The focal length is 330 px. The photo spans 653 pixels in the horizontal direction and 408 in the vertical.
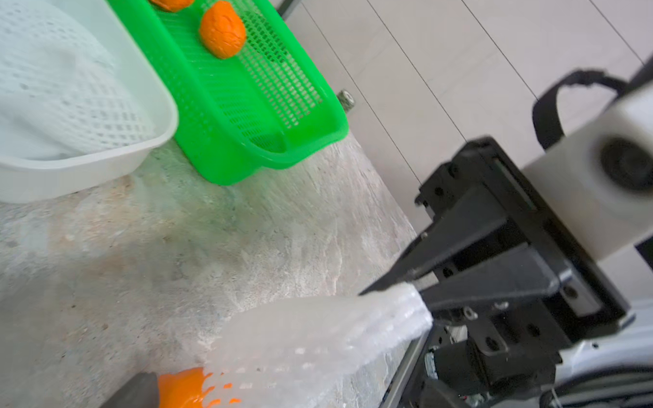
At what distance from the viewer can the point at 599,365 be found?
38.3 centimetres

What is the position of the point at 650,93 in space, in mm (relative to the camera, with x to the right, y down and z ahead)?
(105, -34, 117)

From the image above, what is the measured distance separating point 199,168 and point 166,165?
33 millimetres

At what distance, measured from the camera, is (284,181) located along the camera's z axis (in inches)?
17.80

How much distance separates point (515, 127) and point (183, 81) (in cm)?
62.9

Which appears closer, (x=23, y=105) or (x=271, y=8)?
(x=23, y=105)

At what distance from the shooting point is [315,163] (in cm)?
53.9

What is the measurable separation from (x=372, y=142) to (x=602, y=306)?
0.659m

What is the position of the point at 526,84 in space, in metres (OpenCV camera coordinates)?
(0.368, -0.209, 0.644)

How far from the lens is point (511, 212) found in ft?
0.542

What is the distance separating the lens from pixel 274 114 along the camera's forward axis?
50.3cm

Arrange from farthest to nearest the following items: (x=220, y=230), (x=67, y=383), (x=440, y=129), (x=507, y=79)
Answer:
(x=440, y=129) > (x=507, y=79) > (x=220, y=230) > (x=67, y=383)

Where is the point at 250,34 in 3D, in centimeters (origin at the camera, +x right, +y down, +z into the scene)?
(-12.2, -24.7, 48.9)

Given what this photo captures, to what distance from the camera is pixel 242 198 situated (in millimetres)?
374

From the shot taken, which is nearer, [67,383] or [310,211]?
[67,383]

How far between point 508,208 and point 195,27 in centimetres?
48.4

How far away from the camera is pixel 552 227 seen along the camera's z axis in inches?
6.51

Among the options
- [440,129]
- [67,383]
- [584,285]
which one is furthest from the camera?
[440,129]

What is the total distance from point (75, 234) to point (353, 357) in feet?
0.741

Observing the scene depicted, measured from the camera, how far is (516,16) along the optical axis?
24.49 inches

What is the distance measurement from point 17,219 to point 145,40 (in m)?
0.181

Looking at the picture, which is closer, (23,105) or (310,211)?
(23,105)

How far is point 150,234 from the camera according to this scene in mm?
270
